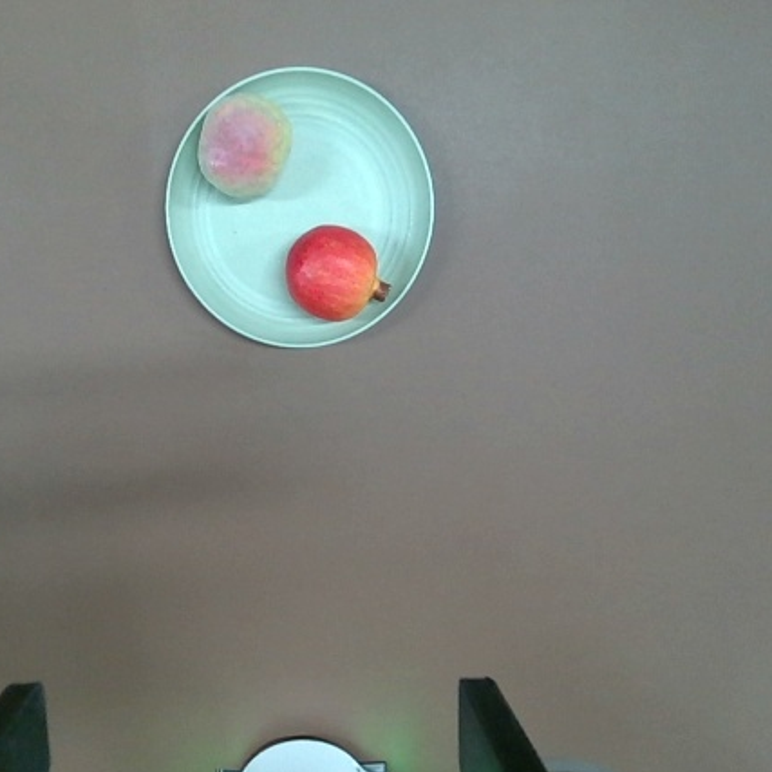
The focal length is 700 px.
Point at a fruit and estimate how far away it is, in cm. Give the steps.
Pixel: (333, 266)
Endpoints: (311, 229), (354, 315)
Size in pixels = √((354 − 311)² + (315 − 229)²) = 96 px
True size ≈ 7.6 cm
Depth = focal length × true size / size in pixels = 700 × 7.6 / 96 = 55.4 cm
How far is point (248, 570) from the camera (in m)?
0.70
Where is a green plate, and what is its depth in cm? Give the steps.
Pixel: (357, 172)
Endpoints: (299, 67), (299, 346)
Size in pixels = 346 − 67 = 279 px
True size ≈ 22.4 cm
Depth = focal length × true size / size in pixels = 700 × 22.4 / 279 = 56.2 cm
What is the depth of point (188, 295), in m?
0.62
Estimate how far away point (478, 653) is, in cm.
72.7
